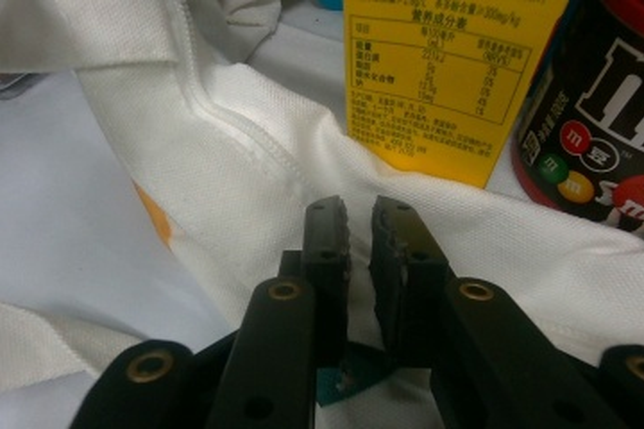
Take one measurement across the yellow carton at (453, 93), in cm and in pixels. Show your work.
Actual size ≈ 4.1 cm
Edge pixels: (346, 93), (525, 93)
Apparent size = 525 - 346 = 179 px
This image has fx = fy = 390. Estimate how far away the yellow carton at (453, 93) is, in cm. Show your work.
Distance from the camera = focal length × actual size / apparent size = 390 × 4.1 / 179 = 8.9 cm
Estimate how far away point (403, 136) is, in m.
0.102
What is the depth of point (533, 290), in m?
0.100
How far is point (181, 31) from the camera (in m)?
0.107
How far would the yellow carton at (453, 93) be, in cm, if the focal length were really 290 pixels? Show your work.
Distance from the camera = focal length × actual size / apparent size = 290 × 4.1 / 179 = 6.6 cm
